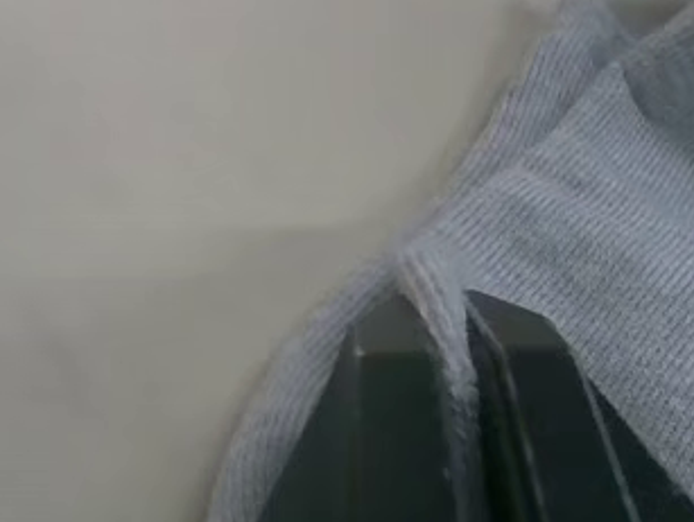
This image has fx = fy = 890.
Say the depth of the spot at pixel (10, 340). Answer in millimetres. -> 101 mm
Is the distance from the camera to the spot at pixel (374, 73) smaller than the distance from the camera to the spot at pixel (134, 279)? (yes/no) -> No
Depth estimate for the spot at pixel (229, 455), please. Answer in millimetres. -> 103 mm
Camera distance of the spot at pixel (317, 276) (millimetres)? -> 121 mm
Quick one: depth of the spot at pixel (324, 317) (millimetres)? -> 115 mm
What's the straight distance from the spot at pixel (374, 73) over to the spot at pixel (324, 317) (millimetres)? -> 51 mm
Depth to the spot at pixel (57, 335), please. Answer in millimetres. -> 104 mm
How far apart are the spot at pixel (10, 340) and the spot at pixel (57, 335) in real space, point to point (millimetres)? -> 5 mm
